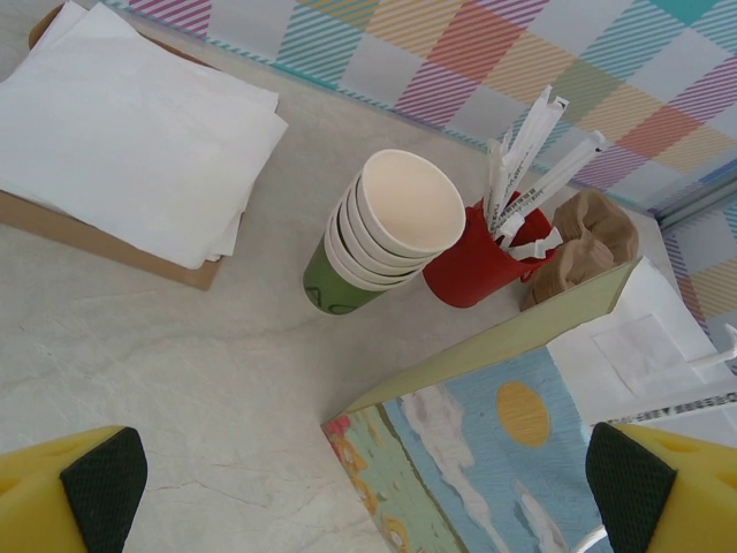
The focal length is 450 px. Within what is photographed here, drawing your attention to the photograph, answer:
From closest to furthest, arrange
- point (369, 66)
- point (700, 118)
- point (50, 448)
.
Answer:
point (50, 448) < point (369, 66) < point (700, 118)

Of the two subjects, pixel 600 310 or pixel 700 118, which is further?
pixel 700 118

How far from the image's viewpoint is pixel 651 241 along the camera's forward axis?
31.47 inches

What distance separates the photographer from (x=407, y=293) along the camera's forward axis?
0.512 metres

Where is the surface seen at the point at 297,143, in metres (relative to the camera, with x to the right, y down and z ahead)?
(-0.076, -0.159, 0.534)

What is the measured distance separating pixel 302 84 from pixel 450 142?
0.228 meters

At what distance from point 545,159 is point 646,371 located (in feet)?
1.822

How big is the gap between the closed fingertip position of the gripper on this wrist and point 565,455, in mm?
133

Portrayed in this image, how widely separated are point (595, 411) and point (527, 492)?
0.115 meters

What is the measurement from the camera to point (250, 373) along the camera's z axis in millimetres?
399

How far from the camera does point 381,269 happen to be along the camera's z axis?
1.106 ft

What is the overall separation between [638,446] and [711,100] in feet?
2.538

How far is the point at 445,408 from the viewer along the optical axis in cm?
25.0

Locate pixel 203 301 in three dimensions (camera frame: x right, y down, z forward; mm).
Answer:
(-143, 21, 407)

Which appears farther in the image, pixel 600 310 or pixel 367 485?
pixel 367 485

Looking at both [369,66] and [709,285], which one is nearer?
[369,66]

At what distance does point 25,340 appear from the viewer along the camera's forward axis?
0.337m

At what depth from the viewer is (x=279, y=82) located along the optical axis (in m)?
0.562

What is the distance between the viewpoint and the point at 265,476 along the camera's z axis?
1.213ft

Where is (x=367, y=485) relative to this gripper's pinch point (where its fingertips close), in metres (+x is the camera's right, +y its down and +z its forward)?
(0.004, 0.137, 0.280)

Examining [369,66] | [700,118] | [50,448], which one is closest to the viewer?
[50,448]

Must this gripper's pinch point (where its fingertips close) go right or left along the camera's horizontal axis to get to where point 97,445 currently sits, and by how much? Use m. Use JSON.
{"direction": "left", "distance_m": 0.048}

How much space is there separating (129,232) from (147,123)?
107 mm

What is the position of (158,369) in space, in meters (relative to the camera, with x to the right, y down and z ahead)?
(-0.167, 0.075, 0.368)

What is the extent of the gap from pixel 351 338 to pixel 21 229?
0.301 metres

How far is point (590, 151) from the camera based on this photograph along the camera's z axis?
45.6 cm

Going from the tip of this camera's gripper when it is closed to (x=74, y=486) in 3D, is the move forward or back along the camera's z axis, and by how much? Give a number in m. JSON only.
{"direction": "back", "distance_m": 0.021}
